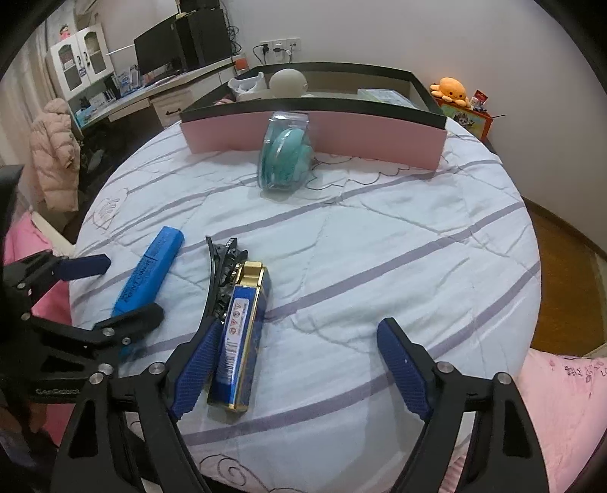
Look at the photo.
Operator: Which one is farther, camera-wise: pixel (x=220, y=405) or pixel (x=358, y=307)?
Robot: pixel (x=358, y=307)
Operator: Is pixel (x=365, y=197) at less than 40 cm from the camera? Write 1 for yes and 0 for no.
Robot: 1
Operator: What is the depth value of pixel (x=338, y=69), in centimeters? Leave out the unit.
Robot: 29.5
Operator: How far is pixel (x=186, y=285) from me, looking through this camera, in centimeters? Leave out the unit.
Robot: 14.1
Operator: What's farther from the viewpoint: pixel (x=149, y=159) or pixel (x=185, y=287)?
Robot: pixel (x=149, y=159)
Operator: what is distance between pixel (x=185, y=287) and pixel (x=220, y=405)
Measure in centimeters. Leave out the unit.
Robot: 8.2
